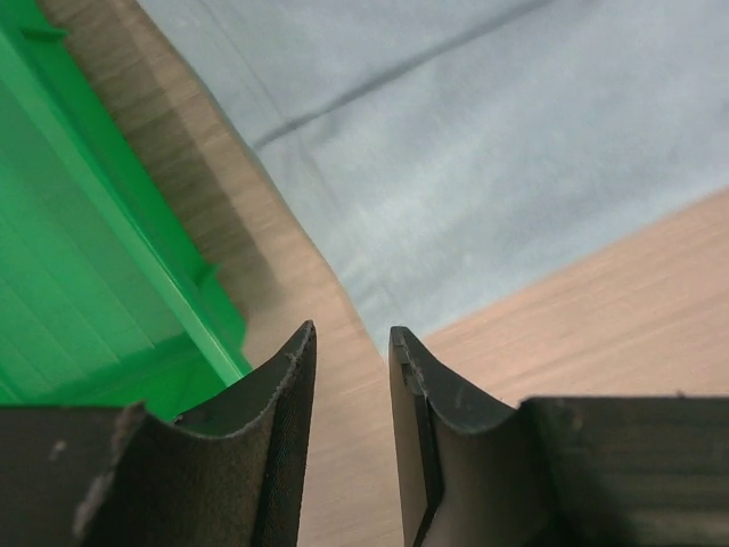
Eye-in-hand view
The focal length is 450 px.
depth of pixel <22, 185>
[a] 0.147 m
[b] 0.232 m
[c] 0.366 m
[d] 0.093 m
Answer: b
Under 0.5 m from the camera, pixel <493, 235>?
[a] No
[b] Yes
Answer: b
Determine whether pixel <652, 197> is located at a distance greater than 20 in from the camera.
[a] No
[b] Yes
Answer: a
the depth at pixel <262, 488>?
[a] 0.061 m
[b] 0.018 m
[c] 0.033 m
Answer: a
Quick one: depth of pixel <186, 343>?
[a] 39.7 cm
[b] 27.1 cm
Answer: b
